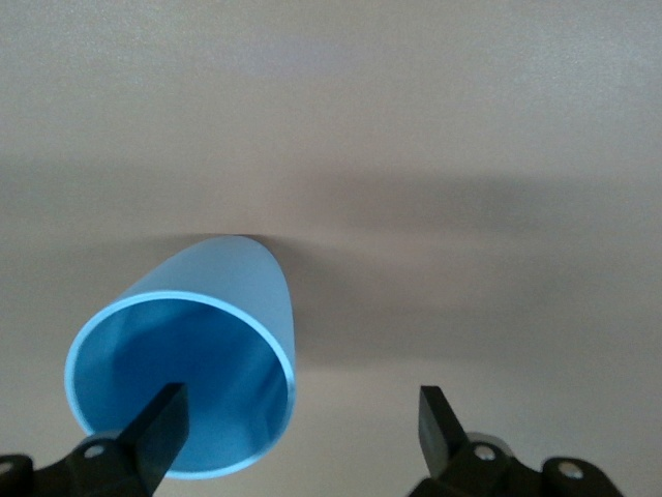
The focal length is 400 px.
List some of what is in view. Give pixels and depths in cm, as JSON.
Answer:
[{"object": "cup", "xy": [218, 273], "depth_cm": 14.6}]

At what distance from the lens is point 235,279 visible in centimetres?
14.7

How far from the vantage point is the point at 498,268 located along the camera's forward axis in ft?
0.783

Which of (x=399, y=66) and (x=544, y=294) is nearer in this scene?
(x=399, y=66)

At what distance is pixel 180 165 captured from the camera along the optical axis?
0.211 m

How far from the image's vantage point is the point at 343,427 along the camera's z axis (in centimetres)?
27.2

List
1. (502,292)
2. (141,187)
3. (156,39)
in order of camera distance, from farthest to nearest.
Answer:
(502,292), (141,187), (156,39)

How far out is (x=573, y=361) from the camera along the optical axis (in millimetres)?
263

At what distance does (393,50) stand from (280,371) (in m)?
0.162

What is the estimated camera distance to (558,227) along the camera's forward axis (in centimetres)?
23.2

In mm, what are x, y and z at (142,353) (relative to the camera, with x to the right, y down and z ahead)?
(-84, 46, 175)

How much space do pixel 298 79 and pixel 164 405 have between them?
158mm

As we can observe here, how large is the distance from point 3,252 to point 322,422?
21.7cm

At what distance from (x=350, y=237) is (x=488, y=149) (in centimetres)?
8.9

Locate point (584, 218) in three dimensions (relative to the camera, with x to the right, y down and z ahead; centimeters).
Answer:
(14.6, -1.8, 23.1)

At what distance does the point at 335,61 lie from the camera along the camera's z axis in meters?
0.198

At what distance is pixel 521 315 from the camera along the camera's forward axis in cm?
25.0

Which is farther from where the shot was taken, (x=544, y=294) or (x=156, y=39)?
(x=544, y=294)
